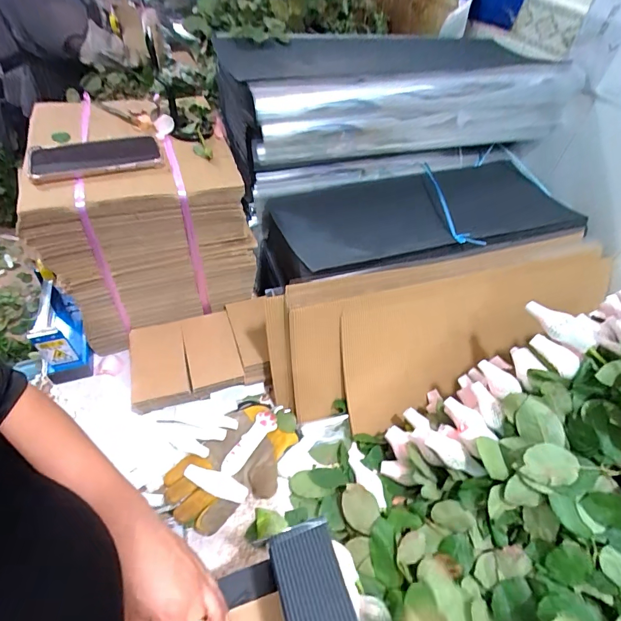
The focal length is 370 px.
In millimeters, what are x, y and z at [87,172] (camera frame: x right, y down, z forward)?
(-290, -179, 484)

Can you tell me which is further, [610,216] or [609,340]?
[610,216]

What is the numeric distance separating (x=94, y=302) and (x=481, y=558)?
639mm

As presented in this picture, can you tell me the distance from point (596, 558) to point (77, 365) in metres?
0.742

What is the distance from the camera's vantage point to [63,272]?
20.22 inches

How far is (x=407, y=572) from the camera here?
1.462 feet

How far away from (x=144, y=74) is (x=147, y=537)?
1254mm

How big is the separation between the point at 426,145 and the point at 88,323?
702 mm

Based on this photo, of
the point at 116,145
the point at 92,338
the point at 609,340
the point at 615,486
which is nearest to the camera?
the point at 615,486

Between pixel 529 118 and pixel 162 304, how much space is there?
808mm

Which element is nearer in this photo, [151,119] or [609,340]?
[609,340]

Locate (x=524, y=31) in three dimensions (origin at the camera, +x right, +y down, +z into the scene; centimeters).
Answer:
(44.8, -58.4, 78.0)

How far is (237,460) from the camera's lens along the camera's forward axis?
53.9 cm

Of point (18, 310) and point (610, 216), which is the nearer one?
point (610, 216)

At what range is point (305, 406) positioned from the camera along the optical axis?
2.018 ft

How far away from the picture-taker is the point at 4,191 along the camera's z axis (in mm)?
1941

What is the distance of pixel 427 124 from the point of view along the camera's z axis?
0.739 m

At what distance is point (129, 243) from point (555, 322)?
0.583m

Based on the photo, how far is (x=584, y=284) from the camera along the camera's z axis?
2.250 ft

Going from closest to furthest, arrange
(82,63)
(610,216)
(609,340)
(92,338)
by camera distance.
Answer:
(609,340) → (92,338) → (610,216) → (82,63)

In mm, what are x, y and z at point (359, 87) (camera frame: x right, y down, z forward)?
(75, -341, 570)

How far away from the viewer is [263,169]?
2.084 feet

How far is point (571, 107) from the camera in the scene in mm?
720
